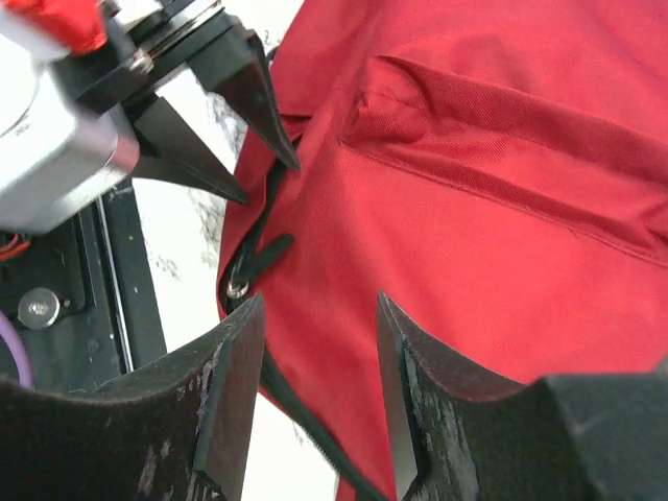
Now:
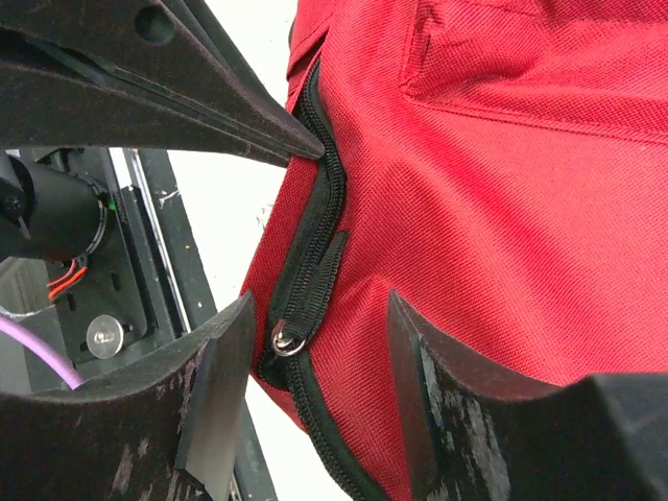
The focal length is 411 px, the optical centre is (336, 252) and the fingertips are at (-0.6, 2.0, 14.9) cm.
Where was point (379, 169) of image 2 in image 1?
[314, 188]
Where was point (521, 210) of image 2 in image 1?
[399, 231]
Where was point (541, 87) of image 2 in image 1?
[423, 151]
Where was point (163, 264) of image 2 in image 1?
[105, 250]
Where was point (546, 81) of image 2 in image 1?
[426, 149]
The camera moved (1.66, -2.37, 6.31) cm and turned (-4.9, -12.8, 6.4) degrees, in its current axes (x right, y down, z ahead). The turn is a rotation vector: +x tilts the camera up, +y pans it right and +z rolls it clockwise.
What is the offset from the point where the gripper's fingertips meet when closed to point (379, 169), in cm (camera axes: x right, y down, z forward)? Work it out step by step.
Match in image 1: (314, 188)
Lens distortion: small
Without the rotation = (314, 188) rotated by (4.9, 12.8, -6.4) degrees = (398, 148)
Shift in y = 148 - 169 = -21 px
Pixels from centre = 148 - 252 = -104 px
Depth = (focal length * move down - pixels from centre * move ahead) / shift = (411 * (-2.37) - (-104) * 6.31) / (-21) = (-974.07 - (-656.24)) / (-21) = -317.83 / (-21) = 15.1 cm
Right of the camera = (x - centre x) * depth / focal length = (379 - 336) * 15.1 / 411 = 1.6 cm
Down from the camera = (y - centre y) * depth / focal length = (169 - 252) * 15.1 / 411 = -3.0 cm
From the fingertips = (right, down, depth) - fingertips = (1.6, -3.0, 15.1) - (-0.6, 2.0, 14.9) = (2.2, -5.0, 0.2) cm
If I closed now, would that point be between the fingertips? no
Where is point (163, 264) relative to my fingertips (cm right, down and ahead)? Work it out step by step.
Match in image 1: (105, 250)
Lens distortion: small
Without the rotation = (105, 250) rotated by (4.9, 12.8, -6.4) degrees = (213, 235)
Shift in x = 213 - 163 = 50 px
Pixels from centre = 213 - 336 = -123 px
Depth = (focal length * move right - pixels from centre * move ahead) / shift = (411 * 1.66 - (-123) * 6.31) / 50 = (682.26 - (-776.13)) / 50 = 1458.39 / 50 = 29.2 cm
Right of the camera = (x - centre x) * depth / focal length = (163 - 336) * 29.2 / 411 = -12.3 cm
Down from the camera = (y - centre y) * depth / focal length = (264 - 252) * 29.2 / 411 = 0.9 cm
From the fingertips = (right, down, depth) - fingertips = (-12.3, 0.9, 29.2) - (-0.6, 2.0, 14.9) = (-11.7, -1.1, 14.3) cm
If I closed now, would that point be between the fingertips? no
